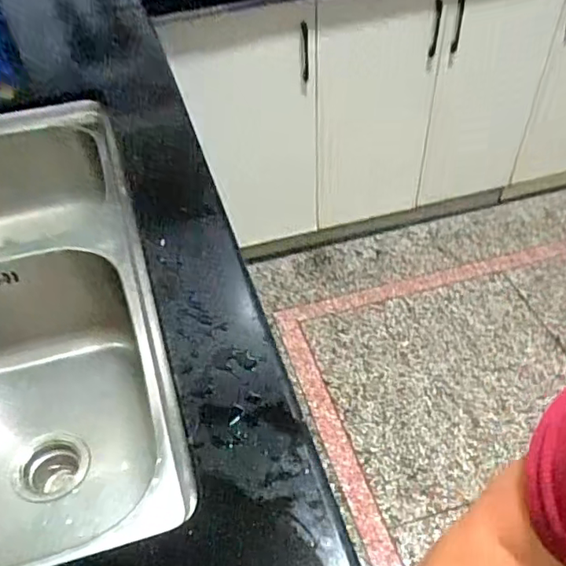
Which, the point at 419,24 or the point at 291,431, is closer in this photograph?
the point at 291,431

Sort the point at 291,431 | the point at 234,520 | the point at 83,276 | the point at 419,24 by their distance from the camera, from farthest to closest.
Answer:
the point at 419,24 → the point at 83,276 → the point at 291,431 → the point at 234,520

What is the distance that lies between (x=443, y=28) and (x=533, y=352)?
86.8 cm

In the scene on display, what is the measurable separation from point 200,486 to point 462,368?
1.192m

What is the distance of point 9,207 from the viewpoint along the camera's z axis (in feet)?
3.415

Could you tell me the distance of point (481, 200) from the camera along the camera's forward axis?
1976mm

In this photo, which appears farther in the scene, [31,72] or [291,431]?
[31,72]

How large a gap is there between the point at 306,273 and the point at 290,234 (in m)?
0.132

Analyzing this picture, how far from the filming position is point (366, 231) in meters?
1.915

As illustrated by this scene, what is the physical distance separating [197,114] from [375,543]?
1175 mm

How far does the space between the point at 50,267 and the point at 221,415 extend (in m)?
0.395

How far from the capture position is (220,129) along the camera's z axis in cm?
160.0

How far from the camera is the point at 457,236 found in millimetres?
1941

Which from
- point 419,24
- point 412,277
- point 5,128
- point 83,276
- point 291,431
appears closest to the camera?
point 291,431

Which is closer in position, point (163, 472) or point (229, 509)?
point (229, 509)

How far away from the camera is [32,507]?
68.9 centimetres

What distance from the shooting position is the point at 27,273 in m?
0.799

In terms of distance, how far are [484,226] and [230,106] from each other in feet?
3.102

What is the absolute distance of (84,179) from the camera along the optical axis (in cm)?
106.6

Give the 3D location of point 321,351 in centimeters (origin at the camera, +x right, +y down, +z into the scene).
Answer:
(11.8, 21.5, 159.1)

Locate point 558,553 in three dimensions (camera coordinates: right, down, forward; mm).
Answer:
(140, 136, 247)

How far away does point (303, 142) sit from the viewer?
168.5 centimetres

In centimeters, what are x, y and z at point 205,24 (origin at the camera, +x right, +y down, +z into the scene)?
(-16.5, -53.6, 140.6)
